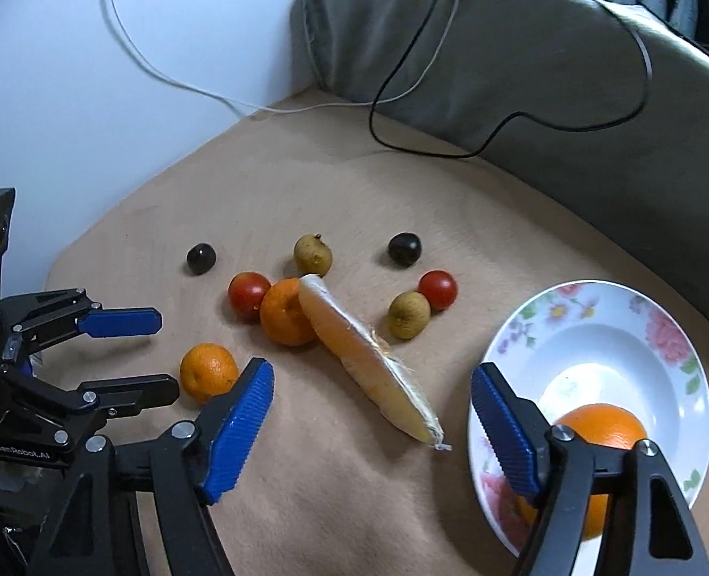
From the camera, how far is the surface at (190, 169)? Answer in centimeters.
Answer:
33.4
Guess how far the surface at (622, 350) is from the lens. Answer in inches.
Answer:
6.2
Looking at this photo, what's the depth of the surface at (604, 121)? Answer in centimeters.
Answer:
16.9
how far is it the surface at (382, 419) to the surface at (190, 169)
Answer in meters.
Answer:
0.340
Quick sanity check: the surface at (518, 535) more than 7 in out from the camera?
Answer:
no
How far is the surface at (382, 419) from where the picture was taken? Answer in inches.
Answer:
6.7
